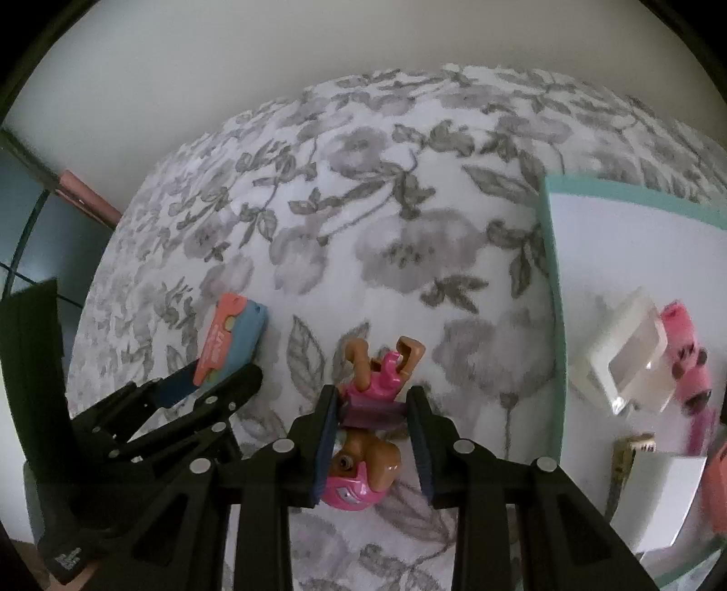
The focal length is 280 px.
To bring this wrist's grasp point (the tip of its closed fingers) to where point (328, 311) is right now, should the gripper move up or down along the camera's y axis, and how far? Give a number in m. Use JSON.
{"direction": "up", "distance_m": 0.042}

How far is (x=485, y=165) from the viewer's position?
0.537 ft

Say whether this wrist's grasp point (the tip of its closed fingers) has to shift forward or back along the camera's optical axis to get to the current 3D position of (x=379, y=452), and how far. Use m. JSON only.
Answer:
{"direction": "back", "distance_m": 0.026}

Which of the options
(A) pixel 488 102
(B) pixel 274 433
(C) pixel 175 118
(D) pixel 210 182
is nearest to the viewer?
(B) pixel 274 433

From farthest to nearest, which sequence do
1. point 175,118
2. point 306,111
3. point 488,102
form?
point 175,118 > point 306,111 > point 488,102

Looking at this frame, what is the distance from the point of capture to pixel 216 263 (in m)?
0.228

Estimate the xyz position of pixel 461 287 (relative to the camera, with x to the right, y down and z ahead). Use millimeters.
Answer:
(51, -18, 147)

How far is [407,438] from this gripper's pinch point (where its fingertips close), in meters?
0.030

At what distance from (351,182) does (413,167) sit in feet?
0.165

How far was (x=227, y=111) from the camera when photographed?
0.395m

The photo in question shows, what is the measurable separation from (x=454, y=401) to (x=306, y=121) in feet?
1.091

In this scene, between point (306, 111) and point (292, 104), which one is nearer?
point (306, 111)

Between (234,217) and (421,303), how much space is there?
204mm

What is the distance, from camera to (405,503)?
121 millimetres

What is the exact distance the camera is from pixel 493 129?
0.173m

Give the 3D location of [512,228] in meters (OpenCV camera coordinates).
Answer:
(0.086, -0.055, 0.146)

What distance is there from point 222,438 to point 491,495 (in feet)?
0.334

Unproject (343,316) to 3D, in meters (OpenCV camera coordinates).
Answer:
(-0.015, -0.002, 0.166)

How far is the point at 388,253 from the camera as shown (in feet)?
0.556

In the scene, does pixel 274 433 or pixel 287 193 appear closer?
pixel 274 433

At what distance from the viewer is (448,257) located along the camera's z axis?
0.155 meters

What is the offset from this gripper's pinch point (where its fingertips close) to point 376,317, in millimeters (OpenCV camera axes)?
(4, -38, 30)

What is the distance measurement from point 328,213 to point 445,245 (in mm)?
93

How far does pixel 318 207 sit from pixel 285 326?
0.317ft

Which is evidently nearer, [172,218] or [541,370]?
[541,370]

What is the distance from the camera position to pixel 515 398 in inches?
4.75

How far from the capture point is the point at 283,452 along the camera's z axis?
7.3 cm
